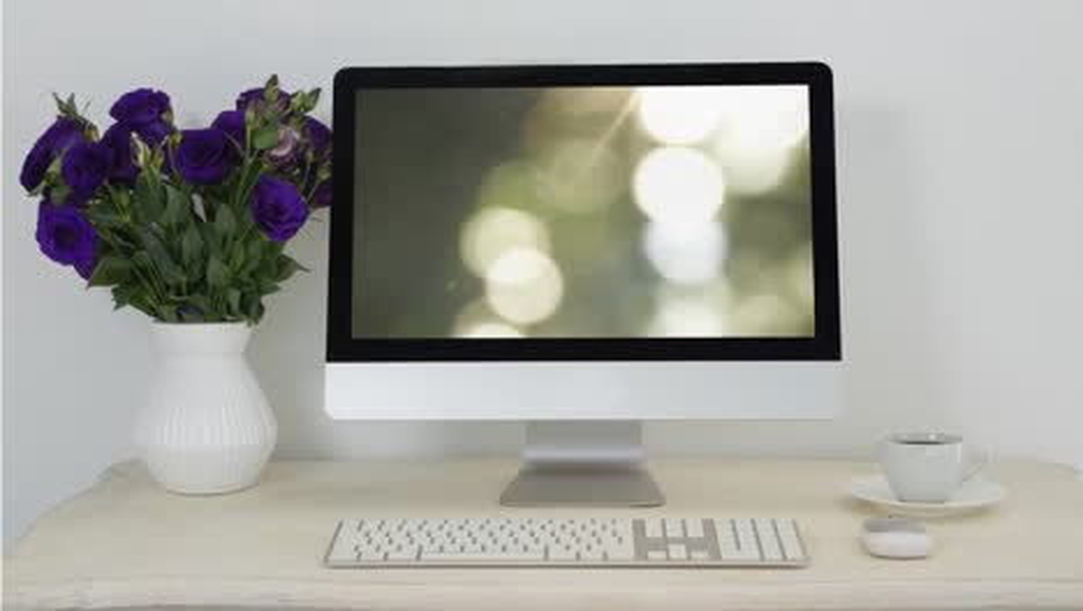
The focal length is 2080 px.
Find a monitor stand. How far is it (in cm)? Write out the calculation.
Pixel: (584, 466)
Endpoints: (519, 470), (644, 466)
Size in the image = √((644 − 519)² + (470 − 466)²) = 125 px
Physical size ≈ 12.9 cm
Depth = focal length × physical size / size in the image = 2080 × 12.9 / 125 = 214.7 cm
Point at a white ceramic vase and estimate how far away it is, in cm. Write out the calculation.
Pixel: (204, 413)
Endpoints: (200, 325), (209, 494)
Size in the image = √((209 − 200)² + (494 − 325)²) = 169 px
Physical size ≈ 17.3 cm
Depth = focal length × physical size / size in the image = 2080 × 17.3 / 169 = 212.9 cm
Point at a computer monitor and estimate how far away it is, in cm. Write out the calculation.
Pixel: (581, 258)
Endpoints: (332, 262), (836, 253)
Size in the image = √((836 − 332)² + (262 − 253)²) = 504 px
Physical size ≈ 50.6 cm
Depth = focal length × physical size / size in the image = 2080 × 50.6 / 504 = 208.8 cm
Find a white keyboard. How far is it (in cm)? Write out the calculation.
Pixel: (565, 545)
Endpoints: (329, 549), (801, 545)
Size in the image = √((801 − 329)² + (549 − 545)²) = 472 px
Physical size ≈ 42.0 cm
Depth = focal length × physical size / size in the image = 2080 × 42.0 / 472 = 185.1 cm
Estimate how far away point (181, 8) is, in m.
2.337
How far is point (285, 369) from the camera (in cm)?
235.1
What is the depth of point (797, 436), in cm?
234.0
